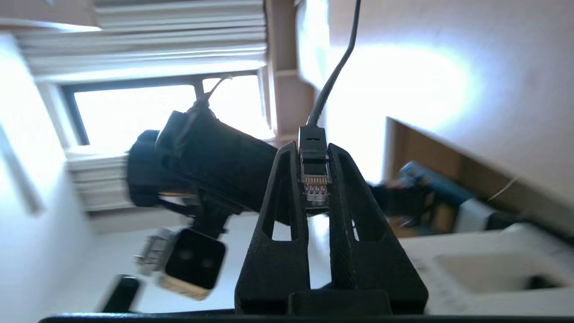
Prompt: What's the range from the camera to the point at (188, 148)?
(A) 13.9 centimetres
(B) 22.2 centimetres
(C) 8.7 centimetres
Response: B

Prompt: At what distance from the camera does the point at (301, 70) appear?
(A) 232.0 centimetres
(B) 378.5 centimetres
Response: A

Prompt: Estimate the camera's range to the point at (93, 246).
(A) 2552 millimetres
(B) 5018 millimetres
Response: A

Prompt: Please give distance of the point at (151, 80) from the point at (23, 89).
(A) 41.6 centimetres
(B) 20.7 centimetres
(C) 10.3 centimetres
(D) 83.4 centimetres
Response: D

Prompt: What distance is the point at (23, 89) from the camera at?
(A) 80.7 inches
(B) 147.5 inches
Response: A

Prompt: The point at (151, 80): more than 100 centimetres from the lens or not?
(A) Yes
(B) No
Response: A

